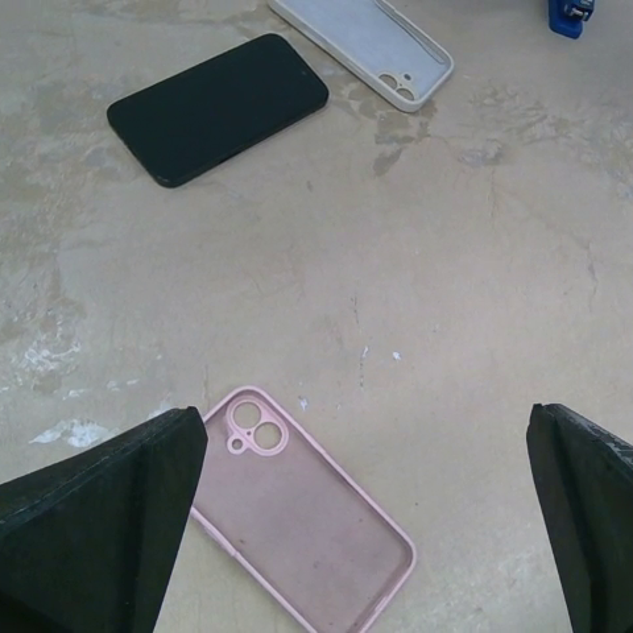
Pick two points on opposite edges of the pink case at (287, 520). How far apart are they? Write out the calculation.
Actual size ≈ 7.7 cm
Edges: (243, 565), (340, 468)
Size in the image = sqrt((340 - 243)^2 + (565 - 468)^2) = 137 px
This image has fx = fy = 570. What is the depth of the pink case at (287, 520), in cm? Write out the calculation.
Distance from the camera = focal length * actual size / size in the image = 570 * 7.7 / 137 = 32.0 cm
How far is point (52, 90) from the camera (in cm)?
37.0
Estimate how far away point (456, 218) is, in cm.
43.7
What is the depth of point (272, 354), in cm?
36.0
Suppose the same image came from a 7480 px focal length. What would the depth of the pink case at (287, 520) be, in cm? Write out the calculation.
Distance from the camera = focal length * actual size / size in the image = 7480 * 7.7 / 137 = 420.4 cm
